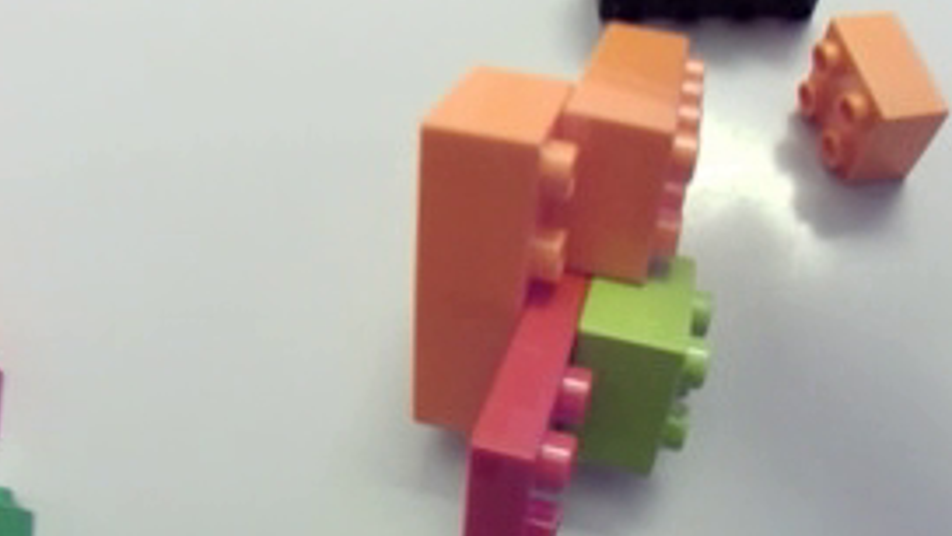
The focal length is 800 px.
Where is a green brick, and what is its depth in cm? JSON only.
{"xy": [642, 352], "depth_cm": 13.2}
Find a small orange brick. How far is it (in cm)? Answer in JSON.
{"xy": [873, 106], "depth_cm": 15.6}
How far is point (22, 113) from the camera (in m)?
0.213
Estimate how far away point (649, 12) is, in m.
0.197
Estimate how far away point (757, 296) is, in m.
0.176
